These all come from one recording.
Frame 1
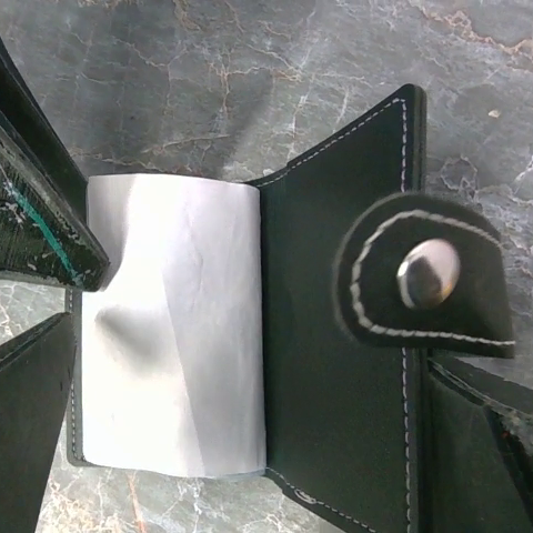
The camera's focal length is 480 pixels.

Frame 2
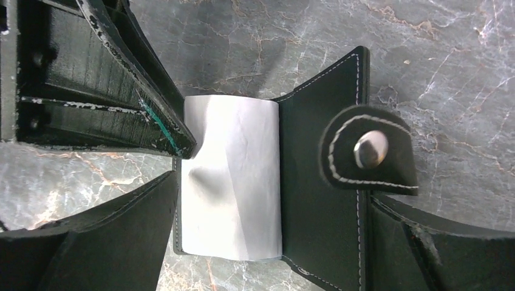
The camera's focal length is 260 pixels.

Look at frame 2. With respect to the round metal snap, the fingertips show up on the left side of the frame.
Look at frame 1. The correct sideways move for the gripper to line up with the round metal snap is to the right.
